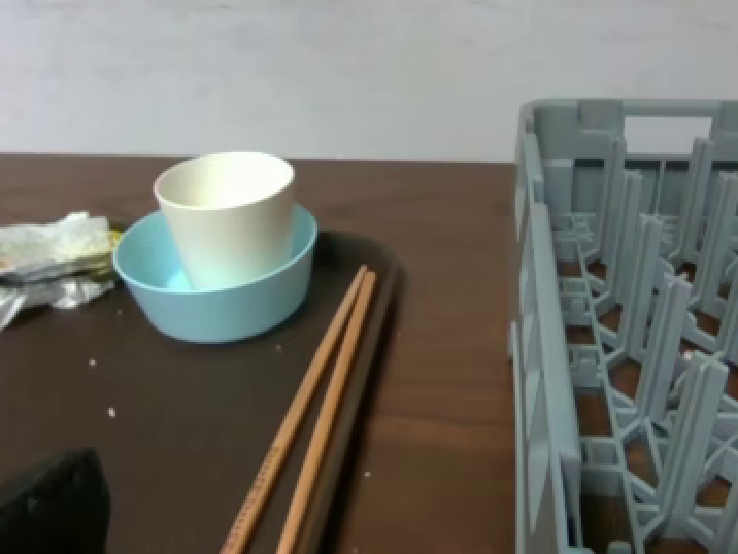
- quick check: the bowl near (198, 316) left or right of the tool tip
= left
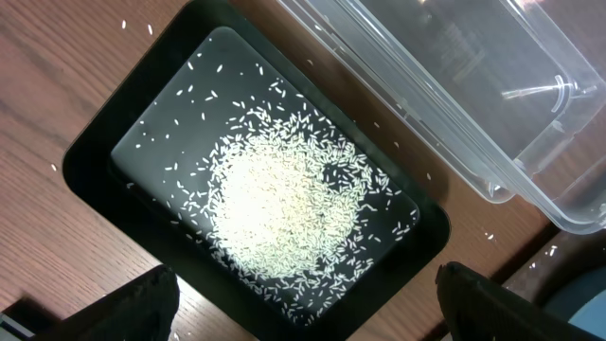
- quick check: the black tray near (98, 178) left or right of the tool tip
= left
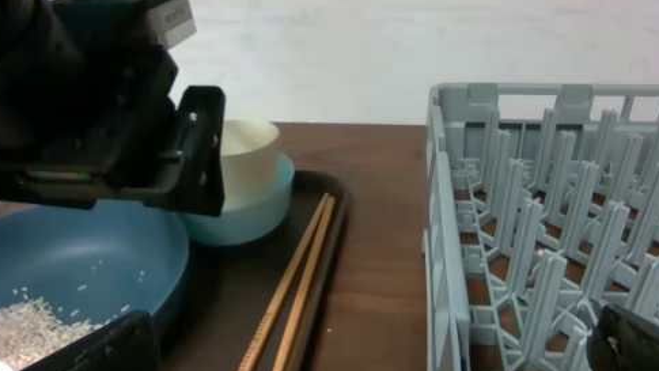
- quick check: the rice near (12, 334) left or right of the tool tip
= left
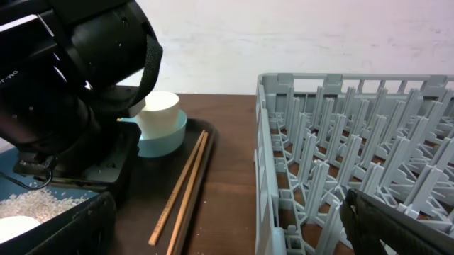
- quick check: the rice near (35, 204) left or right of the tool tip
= left
